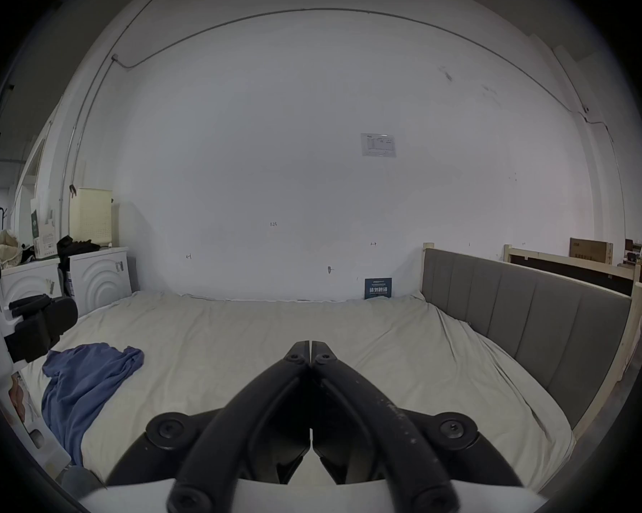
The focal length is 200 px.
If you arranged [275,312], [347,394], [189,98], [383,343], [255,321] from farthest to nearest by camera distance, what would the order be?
[189,98] → [275,312] → [255,321] → [383,343] → [347,394]

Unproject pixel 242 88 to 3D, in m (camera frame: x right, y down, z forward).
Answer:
(-0.561, -1.228, 1.082)

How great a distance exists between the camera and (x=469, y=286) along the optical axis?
26.58 inches

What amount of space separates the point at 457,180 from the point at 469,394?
132.5cm

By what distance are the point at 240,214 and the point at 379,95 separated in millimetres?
1256

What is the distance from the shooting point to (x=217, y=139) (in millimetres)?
1135

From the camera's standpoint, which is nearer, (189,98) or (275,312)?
(275,312)

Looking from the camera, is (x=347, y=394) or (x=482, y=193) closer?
(x=347, y=394)

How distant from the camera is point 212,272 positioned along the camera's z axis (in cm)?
124.0

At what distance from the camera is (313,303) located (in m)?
1.121

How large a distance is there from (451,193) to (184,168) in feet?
6.147

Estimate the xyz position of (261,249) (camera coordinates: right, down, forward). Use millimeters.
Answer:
(-367, -43, 1223)

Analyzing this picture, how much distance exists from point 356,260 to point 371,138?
0.788 metres

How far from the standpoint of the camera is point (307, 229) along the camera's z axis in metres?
1.208

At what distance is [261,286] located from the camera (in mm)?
1245

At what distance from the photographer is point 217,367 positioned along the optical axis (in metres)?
0.504

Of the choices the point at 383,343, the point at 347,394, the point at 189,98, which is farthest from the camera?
the point at 189,98

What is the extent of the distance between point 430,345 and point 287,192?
1078 mm

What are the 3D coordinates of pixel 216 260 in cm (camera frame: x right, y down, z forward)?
(-68.8, 2.6, 123.1)

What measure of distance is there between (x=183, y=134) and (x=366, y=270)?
1.659m

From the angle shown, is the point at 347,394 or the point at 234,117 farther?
the point at 234,117

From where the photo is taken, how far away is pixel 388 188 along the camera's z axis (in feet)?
3.862

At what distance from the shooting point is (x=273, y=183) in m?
1.177
